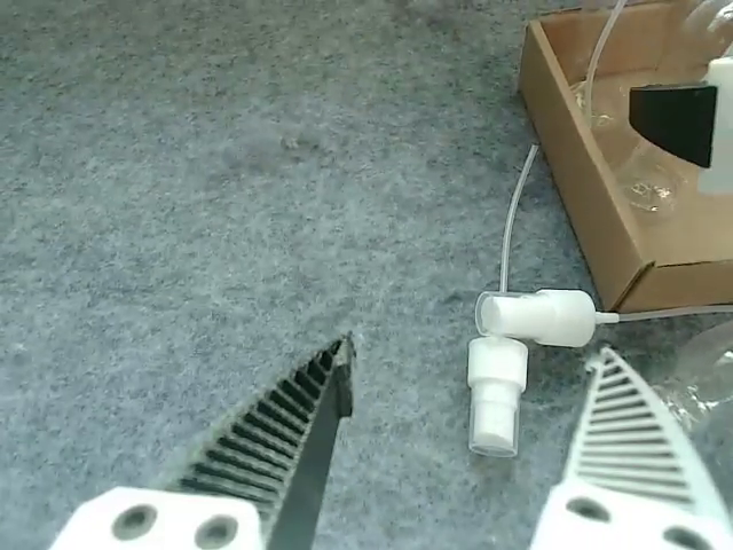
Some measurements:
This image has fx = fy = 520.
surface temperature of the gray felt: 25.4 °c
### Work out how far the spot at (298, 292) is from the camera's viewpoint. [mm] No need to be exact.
~236 millimeters

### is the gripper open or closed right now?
the gripper is open, with a wide gap between its fingers.

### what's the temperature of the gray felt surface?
the gray felt surface is at 25.4 °c.

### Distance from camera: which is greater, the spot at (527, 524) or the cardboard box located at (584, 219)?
The cardboard box located at (584, 219)

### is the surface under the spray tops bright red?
no, the surface is gray.

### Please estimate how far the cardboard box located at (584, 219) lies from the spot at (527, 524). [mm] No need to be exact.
~127 millimeters

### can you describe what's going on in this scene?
two white spray pump tops with thin clear tubes are lying on a gray felt-like surface, between the two ribbed fingers of a gripper. to the right there's an open brown cardboard box with clear plastic items in it, and another clear item sits on the surface near the right edge. part of something black and white also sticks in from the right, over the box.

